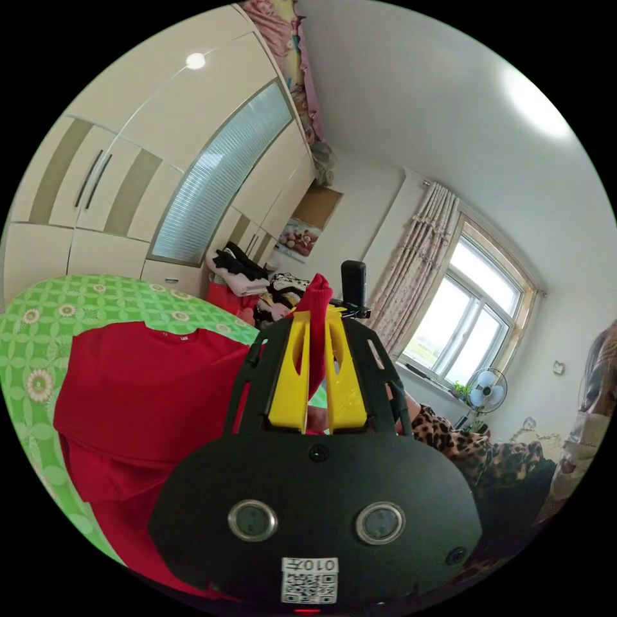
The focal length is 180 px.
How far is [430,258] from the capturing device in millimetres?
2075

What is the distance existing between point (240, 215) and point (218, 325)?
1236 millimetres

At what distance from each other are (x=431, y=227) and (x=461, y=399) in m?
2.966

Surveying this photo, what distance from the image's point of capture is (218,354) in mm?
671

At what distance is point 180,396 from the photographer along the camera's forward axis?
0.394 m

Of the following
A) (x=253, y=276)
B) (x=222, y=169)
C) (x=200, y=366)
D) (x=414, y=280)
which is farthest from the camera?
(x=414, y=280)

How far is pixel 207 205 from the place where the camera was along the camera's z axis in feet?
3.755

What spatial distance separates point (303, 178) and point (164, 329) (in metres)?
2.487

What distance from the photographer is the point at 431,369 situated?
2.829 m

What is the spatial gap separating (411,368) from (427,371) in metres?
0.471

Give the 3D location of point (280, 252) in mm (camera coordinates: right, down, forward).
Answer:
(-490, -1027, 2827)

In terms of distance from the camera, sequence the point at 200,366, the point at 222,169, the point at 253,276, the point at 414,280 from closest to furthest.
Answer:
1. the point at 200,366
2. the point at 222,169
3. the point at 253,276
4. the point at 414,280

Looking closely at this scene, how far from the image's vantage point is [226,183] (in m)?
1.157

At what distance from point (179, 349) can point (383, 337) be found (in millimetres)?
2272

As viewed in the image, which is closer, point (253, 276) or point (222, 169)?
point (222, 169)

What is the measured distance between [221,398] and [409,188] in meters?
3.375

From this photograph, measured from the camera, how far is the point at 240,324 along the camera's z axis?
41.95 inches

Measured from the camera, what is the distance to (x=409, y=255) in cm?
212.2

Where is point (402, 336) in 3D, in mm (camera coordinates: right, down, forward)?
(1255, 292, 2283)

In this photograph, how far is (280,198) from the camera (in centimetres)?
194.6

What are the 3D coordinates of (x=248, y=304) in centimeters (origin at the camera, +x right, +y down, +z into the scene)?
(-65.3, -11.4, 183.1)

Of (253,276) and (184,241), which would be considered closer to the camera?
(184,241)
